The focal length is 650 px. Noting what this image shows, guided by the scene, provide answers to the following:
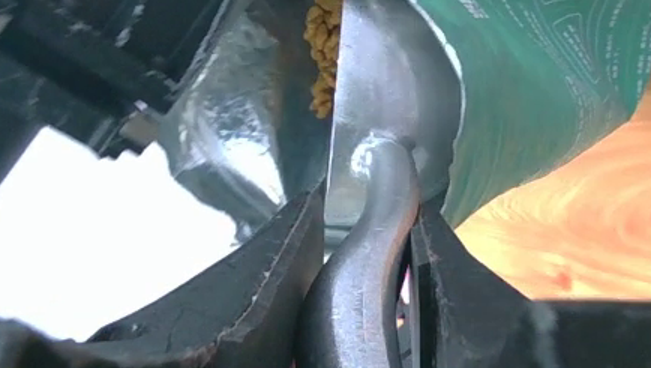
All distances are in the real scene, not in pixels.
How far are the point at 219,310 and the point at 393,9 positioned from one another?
0.342ft

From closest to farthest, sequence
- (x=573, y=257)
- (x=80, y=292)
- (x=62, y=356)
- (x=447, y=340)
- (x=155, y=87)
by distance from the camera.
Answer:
(x=62, y=356), (x=447, y=340), (x=155, y=87), (x=573, y=257), (x=80, y=292)

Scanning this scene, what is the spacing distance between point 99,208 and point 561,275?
20.30 inches

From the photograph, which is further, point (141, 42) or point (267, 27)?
point (267, 27)

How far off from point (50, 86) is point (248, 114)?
0.241 feet

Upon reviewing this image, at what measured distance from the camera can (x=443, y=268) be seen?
0.099 metres

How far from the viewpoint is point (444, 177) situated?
0.547 feet

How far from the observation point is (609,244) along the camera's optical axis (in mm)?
439

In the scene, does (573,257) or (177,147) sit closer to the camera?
(177,147)

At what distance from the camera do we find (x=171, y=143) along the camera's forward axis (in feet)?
0.762

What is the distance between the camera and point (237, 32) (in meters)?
0.228

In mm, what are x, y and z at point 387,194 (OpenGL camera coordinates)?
(13, -2, -136)

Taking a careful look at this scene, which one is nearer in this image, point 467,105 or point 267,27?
point 467,105

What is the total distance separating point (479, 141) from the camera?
177mm

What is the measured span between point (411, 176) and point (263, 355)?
0.067 metres

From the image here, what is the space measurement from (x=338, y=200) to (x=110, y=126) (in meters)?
0.067

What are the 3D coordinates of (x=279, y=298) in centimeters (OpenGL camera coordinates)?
(-0.6, -1.6, -9.7)

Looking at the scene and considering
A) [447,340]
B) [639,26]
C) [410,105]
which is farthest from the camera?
[639,26]

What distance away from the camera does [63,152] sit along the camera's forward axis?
74.4cm

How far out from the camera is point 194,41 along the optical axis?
0.662ft

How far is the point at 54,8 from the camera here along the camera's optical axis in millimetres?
172

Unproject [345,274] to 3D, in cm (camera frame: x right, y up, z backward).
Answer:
(0.4, -1.5, -11.2)

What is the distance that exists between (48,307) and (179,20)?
0.631m
